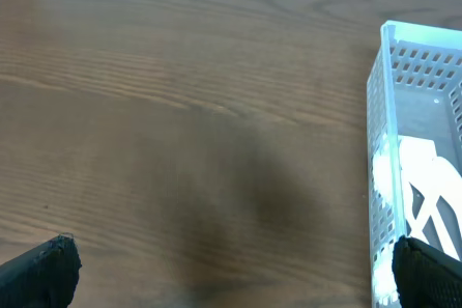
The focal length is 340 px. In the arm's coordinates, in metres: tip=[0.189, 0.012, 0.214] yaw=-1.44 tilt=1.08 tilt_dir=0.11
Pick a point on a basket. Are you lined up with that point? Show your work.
Basket: pixel (442, 93)
Spot straight below the gripper: below the picture
Offset right in the picture ~ 0.284 m
Offset up in the picture ~ 0.274 m
Picture right, in the arm's axes = (cos(yaw), sin(yaw)) = (cos(-1.44), sin(-1.44)) = (0.130, -0.991)
Picture up, in the arm's axes = (-sin(yaw), cos(yaw)) = (0.991, 0.130)
Move = offset right * picture right + offset up * picture up = 0.284 * (0.130, -0.991) + 0.274 * (0.991, 0.130) = (0.308, -0.246) m
New position = tip + move = (0.189, 0.012) + (0.308, -0.246) = (0.497, -0.234) m
Distance to move = sqrt(0.308**2 + (-0.246)**2) = 0.394 m
Lined up (within 0.02 m)? 0.394 >= 0.02, so no
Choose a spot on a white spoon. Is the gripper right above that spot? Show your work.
White spoon: pixel (452, 184)
Spot straight below the gripper: below the picture
Offset right in the picture ~ 0.251 m
Offset up in the picture ~ 0.145 m
Picture right, in the arm's axes = (cos(yaw), sin(yaw)) = (cos(-1.44), sin(-1.44)) = (0.130, -0.991)
Picture up, in the arm's axes = (-sin(yaw), cos(yaw)) = (0.991, 0.130)
Move = offset right * picture right + offset up * picture up = 0.251 * (0.130, -0.991) + 0.145 * (0.991, 0.130) = (0.176, -0.230) m
New position = tip + move = (0.189, 0.012) + (0.176, -0.230) = (0.365, -0.218) m
Distance to move = sqrt(0.176**2 + (-0.230)**2) = 0.290 m
Lined up (within 0.02 m)? 0.290 >= 0.02, so no
